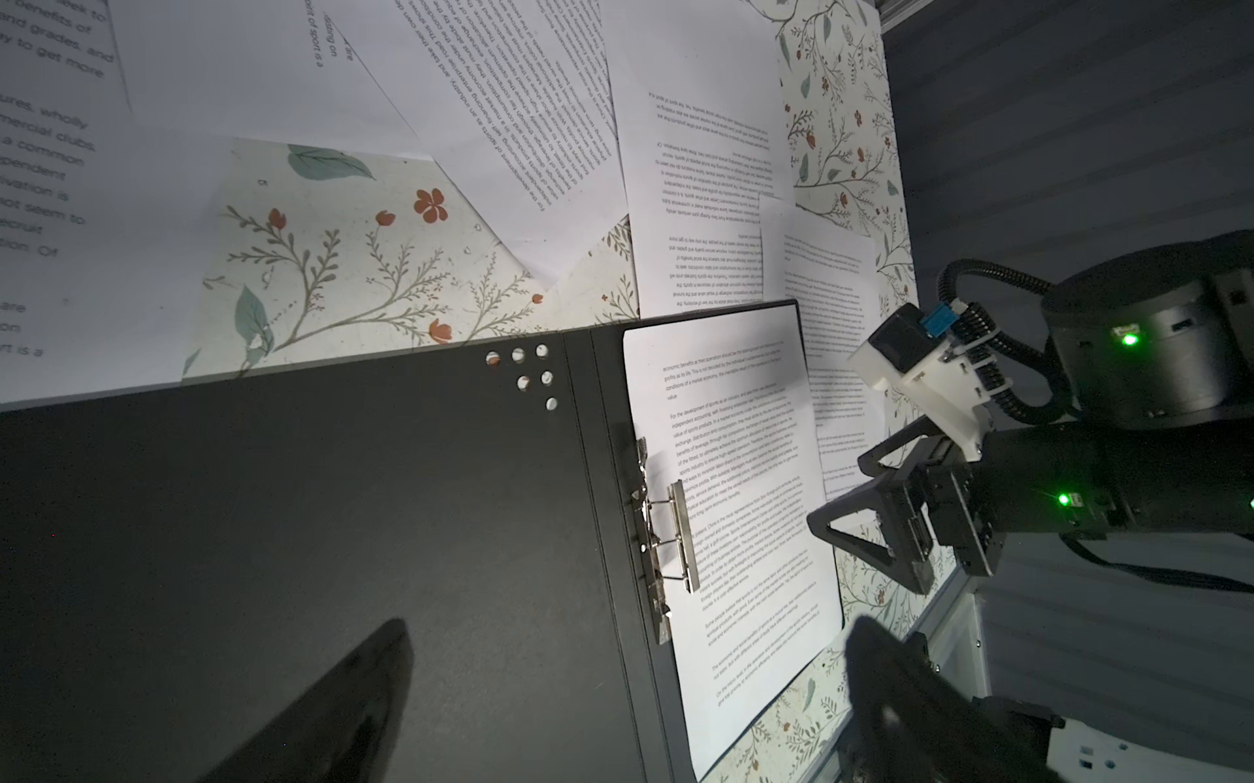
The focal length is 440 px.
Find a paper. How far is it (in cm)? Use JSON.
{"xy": [716, 373], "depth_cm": 34.5}
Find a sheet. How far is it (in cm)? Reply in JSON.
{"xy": [106, 186], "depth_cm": 15.8}
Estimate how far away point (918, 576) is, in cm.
25.8
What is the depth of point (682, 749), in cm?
30.6
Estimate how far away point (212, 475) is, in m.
0.17
